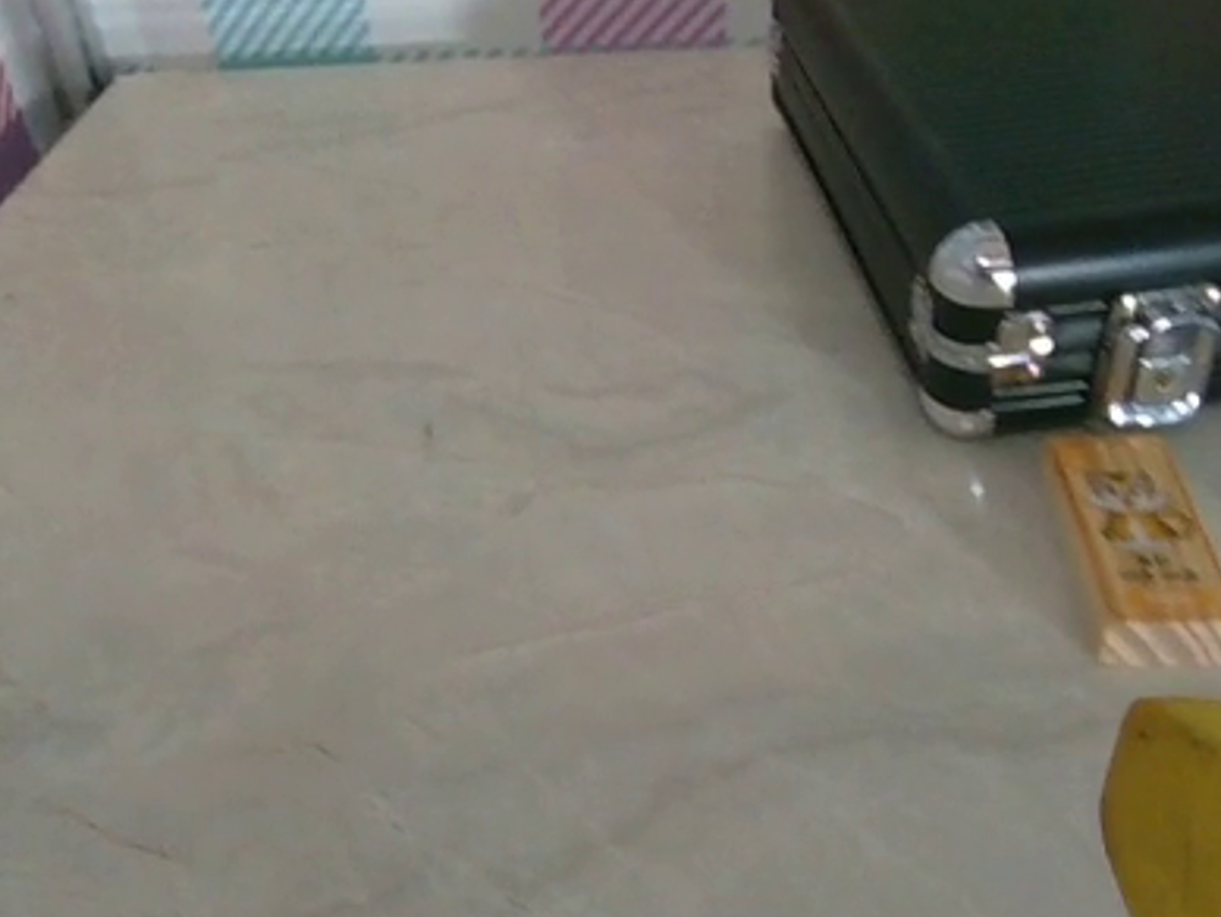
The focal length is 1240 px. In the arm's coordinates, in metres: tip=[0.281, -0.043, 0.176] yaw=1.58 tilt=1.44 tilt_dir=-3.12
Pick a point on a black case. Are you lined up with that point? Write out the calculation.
Black case: at (1166, 117)
Going straight down, the gripper lands: below the picture
Gap right in the picture ≈ 0.183 m
Gap up in the picture ≈ 0.249 m
Picture right, in the arm's axes = (cos(yaw), sin(yaw)) = (cos(1.58), sin(1.58)) = (-0.009, 1.000)
Picture up, in the arm's axes = (-sin(yaw), cos(yaw)) = (-1.000, -0.009)
Move = gap right × picture right + gap up × picture up = 0.183 × (-0.009, 1.000) + 0.249 × (-1.000, -0.009) = (-0.251, 0.181) m
Goal = tip + move = (0.281, -0.043) + (-0.251, 0.181) = (0.030, 0.138) m
Distance to move = √((-0.251)² + 0.181²) = 0.309 m
Lined up (within 0.02 m)? 0.309 ≥ 0.02, so no
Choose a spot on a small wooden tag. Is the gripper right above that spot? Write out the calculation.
Small wooden tag: at (1144, 551)
Going straight down, the gripper lands: below the picture
Gap right in the picture ≈ 0.140 m
Gap up in the picture ≈ 0.144 m
Picture right, in the arm's axes = (cos(yaw), sin(yaw)) = (cos(1.58), sin(1.58)) = (-0.009, 1.000)
Picture up, in the arm's axes = (-sin(yaw), cos(yaw)) = (-1.000, -0.009)
Move = gap right × picture right + gap up × picture up = 0.140 × (-0.009, 1.000) + 0.144 × (-1.000, -0.009) = (-0.145, 0.139) m
Goal = tip + move = (0.281, -0.043) + (-0.145, 0.139) = (0.136, 0.096) m
Distance to move = √((-0.145)² + 0.139²) = 0.201 m
Lined up (within 0.02 m)? 0.201 ≥ 0.02, so no
